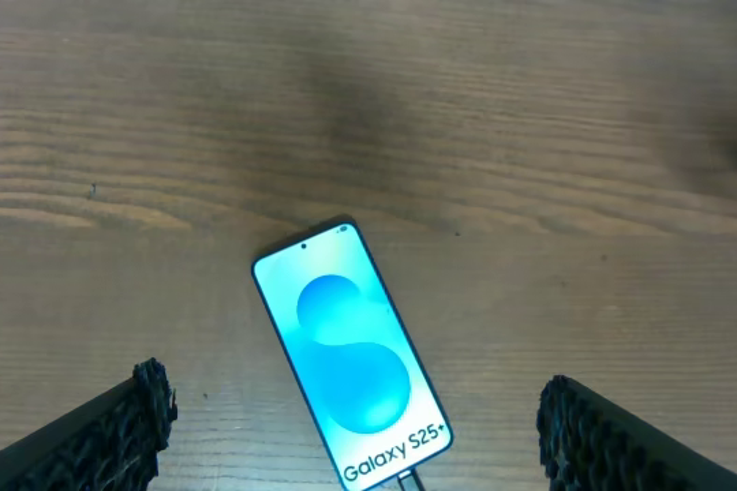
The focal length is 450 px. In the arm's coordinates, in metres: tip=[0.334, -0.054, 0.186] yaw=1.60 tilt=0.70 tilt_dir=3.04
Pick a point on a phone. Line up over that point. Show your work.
Phone: pixel (377, 413)
Where the gripper would land: (320, 368)
Offset right in the image ≈ 0.035 m
Offset up in the image ≈ -0.027 m
Image right, in the arm's axes = (cos(yaw), sin(yaw)) = (cos(1.60), sin(1.60)) = (-0.029, 1.000)
Image up, in the arm's axes = (-sin(yaw), cos(yaw)) = (-1.000, -0.029)
Move = offset right · image right + offset up · image up = 0.035 · (-0.029, 1.000) + (-0.027) · (-1.000, -0.029) = (0.026, 0.036) m
Target = tip + move = (0.334, -0.054) + (0.026, 0.036) = (0.360, -0.018) m
Length of the move = √(0.026² + 0.036²) = 0.044 m
Lined up before the move (within 0.02 m)? 0.044 ≥ 0.02, so no
